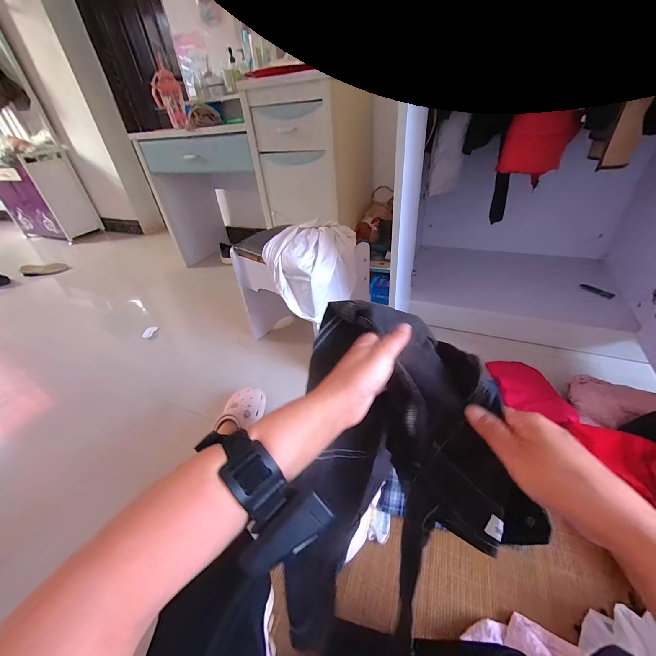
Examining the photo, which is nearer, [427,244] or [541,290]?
[541,290]

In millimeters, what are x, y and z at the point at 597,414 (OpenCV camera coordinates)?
(636, 203, 706)

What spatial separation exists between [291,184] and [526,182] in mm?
849

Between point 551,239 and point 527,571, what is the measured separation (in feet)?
3.728

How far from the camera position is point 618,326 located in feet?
3.247

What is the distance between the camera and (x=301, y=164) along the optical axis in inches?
45.41

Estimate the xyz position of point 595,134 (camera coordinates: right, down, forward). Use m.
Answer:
(0.731, -0.529, 0.815)

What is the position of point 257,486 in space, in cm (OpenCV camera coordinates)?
(-5.2, 11.7, 22.0)

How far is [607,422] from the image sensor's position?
2.281 ft

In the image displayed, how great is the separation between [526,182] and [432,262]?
0.491m

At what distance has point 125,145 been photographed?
1.949 meters

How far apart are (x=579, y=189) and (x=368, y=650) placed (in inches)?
54.38

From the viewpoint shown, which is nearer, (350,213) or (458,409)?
(458,409)

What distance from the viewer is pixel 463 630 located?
47.9 cm

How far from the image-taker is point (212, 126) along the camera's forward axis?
1233 millimetres

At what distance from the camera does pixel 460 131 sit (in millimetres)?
884

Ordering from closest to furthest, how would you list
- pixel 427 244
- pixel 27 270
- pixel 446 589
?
pixel 446 589 < pixel 427 244 < pixel 27 270

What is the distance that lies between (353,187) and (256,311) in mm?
666

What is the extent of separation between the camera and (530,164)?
87.2cm

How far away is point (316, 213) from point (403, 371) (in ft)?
3.550

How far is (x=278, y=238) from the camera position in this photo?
0.836 metres

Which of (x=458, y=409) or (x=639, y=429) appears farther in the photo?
(x=639, y=429)

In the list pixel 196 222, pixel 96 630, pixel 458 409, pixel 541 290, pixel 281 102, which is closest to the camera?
pixel 96 630
